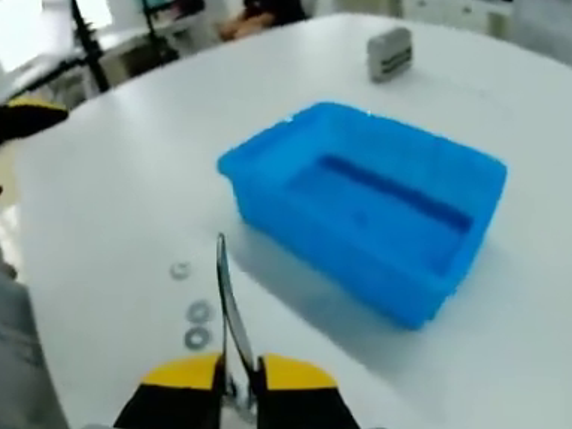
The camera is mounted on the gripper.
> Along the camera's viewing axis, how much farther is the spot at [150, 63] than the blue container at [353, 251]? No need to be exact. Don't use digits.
Two thousand eight millimetres.
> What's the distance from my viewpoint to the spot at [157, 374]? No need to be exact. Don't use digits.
Seventy-nine millimetres.
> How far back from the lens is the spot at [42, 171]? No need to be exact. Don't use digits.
Three hundred sixty-one millimetres.
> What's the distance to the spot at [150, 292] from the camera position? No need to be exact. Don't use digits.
One hundred ninety-eight millimetres.
